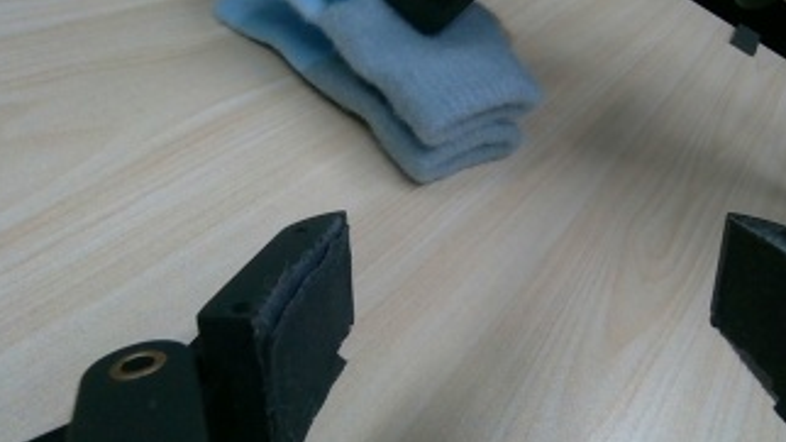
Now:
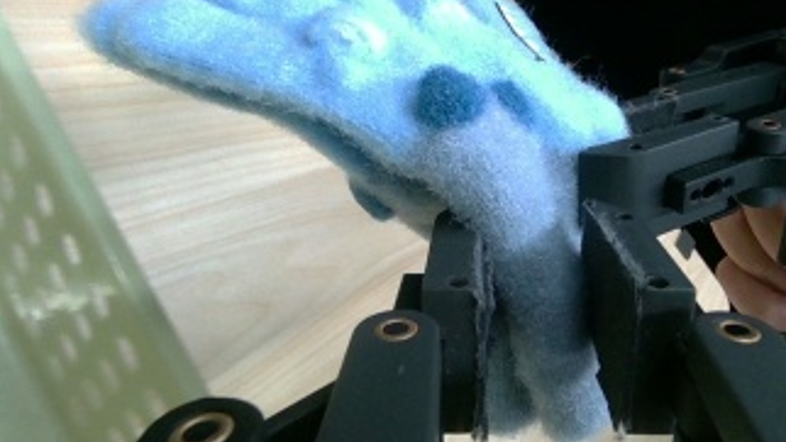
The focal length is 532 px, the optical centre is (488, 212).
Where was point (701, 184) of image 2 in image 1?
moved
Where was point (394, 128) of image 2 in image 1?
moved
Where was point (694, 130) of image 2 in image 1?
moved
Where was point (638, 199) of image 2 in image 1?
moved
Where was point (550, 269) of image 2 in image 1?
moved
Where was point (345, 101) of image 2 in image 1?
moved
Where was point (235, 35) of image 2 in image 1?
out of view
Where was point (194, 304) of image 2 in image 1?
out of view
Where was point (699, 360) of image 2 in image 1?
on the gripper
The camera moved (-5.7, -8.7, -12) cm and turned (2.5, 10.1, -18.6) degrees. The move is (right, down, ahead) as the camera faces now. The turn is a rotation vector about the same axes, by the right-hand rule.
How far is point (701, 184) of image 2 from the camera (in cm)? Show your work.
Same point in image 1: it moved, so can't triangulate
Depth ≈ 11.9 cm
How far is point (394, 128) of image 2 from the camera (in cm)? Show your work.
Same point in image 1: it moved, so can't triangulate
Depth ≈ 8.1 cm
